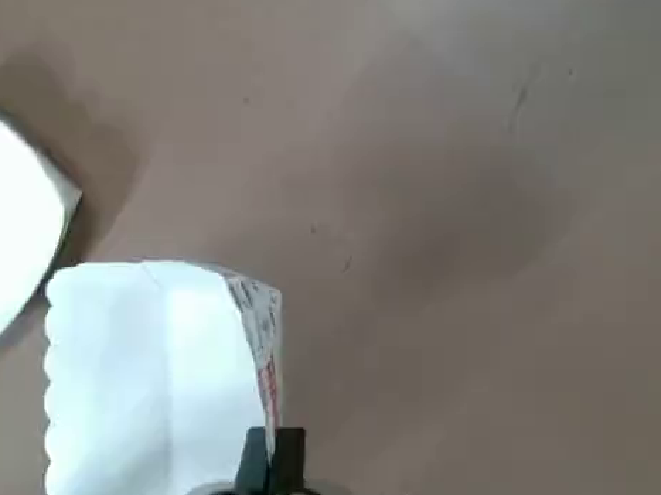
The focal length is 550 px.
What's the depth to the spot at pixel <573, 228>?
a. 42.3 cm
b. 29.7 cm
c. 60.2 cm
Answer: b
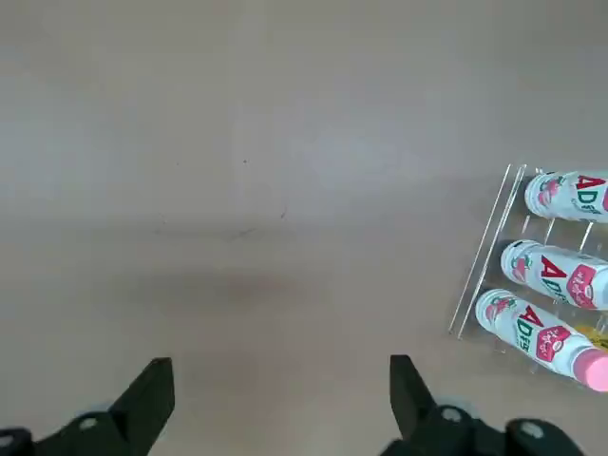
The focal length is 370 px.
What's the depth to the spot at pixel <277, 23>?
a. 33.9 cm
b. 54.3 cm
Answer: b
